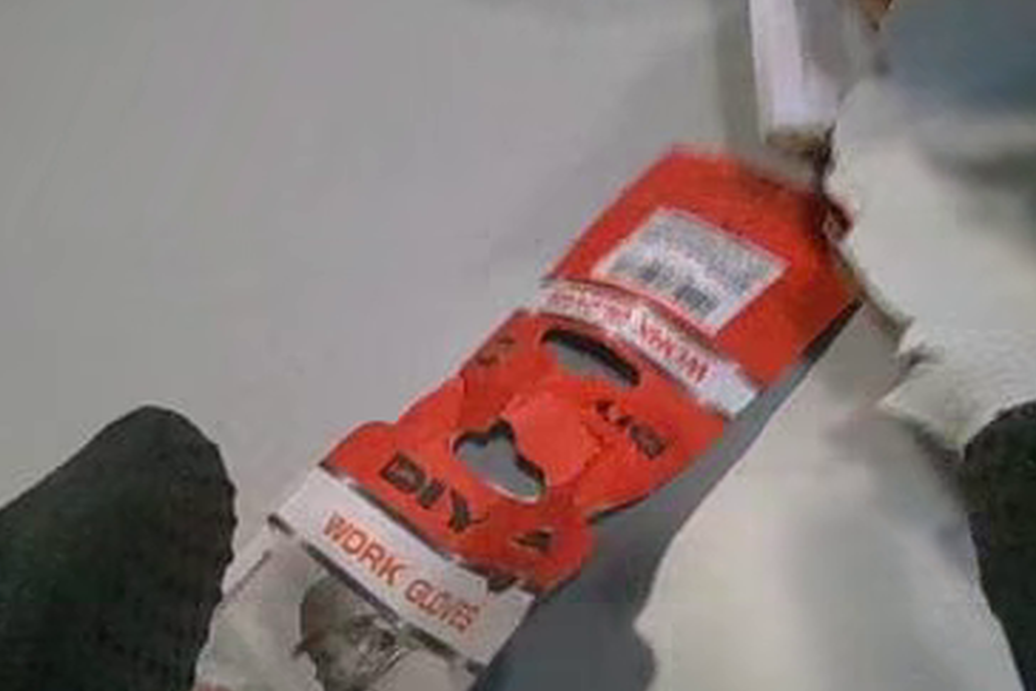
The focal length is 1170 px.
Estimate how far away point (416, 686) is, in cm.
16.1
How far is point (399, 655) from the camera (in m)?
0.16
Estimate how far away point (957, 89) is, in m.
0.17
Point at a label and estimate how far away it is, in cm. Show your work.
Location: (428, 590)
Endpoints: (379, 599), (415, 539)
Apparent size = √((415 − 379)² + (599 − 539)²) = 70 px
Actual size ≈ 1.0 cm
Distance = focal length × actual size / apparent size = 1170 × 1.0 / 70 = 16.7 cm
